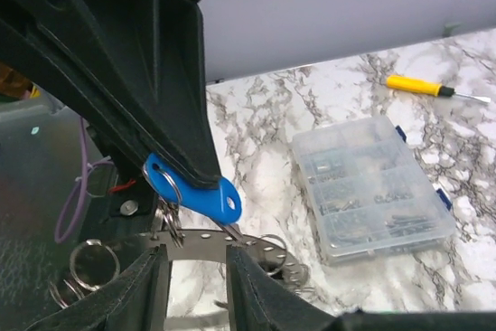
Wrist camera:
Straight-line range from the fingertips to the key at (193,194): 29 millimeters.
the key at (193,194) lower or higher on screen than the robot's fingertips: Higher.
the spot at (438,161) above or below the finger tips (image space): Above.
